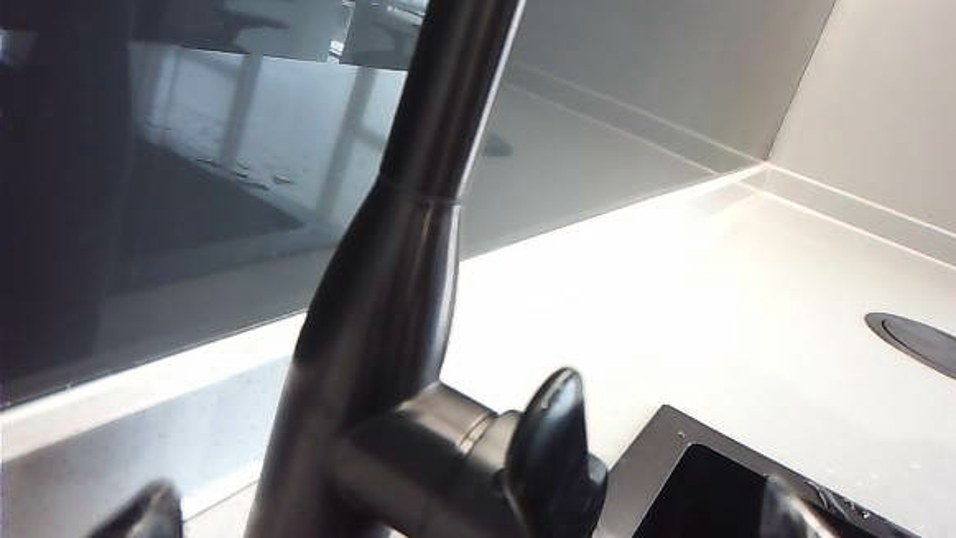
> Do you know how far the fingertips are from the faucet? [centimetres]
10.6 cm
